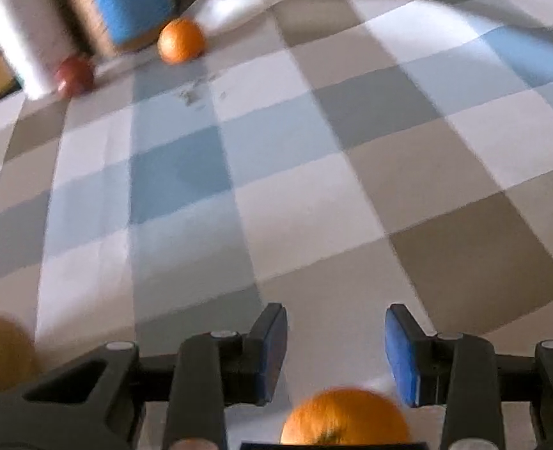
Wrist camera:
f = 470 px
Input: Which is at less depth: the surface at column 227, row 20 or the surface at column 504, row 276?
Output: the surface at column 504, row 276
Input: Which is at less depth: the surface at column 513, row 271 or the surface at column 76, row 177?
Output: the surface at column 513, row 271
Input: Which is at less depth: the surface at column 552, row 227 or the surface at column 15, row 234?
Output: the surface at column 552, row 227
Input: How far is the surface at column 516, row 44 from me, looking through this camera? Report lengths in m.
Output: roughly 0.275 metres
